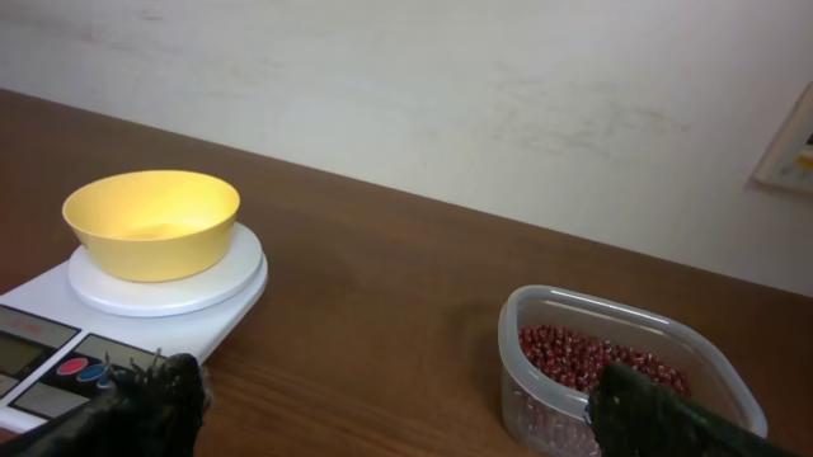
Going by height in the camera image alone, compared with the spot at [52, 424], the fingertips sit higher.
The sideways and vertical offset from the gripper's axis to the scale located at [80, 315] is 228 mm left and 104 mm down.
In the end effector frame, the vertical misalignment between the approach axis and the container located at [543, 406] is 129 mm down.
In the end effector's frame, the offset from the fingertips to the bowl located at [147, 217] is 229 mm left, 72 mm down and 262 mm forward.
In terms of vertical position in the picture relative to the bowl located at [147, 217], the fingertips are further down.
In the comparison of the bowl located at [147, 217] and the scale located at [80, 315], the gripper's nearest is the scale.
